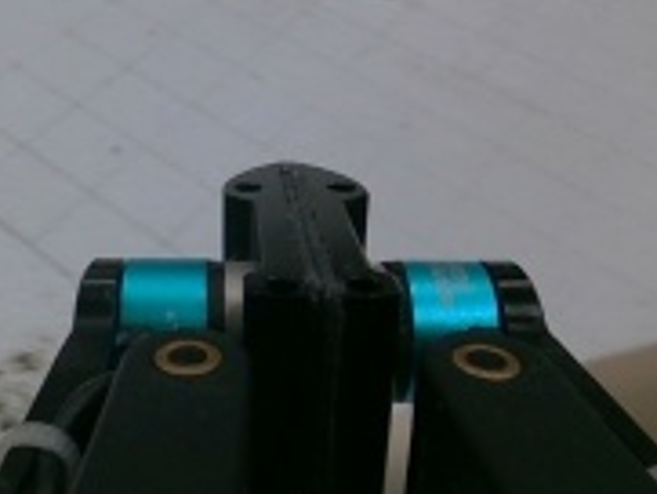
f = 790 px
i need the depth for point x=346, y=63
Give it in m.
0.225 m
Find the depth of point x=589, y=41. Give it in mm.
246 mm
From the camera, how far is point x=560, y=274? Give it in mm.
191 mm
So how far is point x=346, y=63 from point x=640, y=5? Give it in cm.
10.2 cm
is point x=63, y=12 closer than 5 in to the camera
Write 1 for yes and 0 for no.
0
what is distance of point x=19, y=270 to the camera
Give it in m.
0.169 m
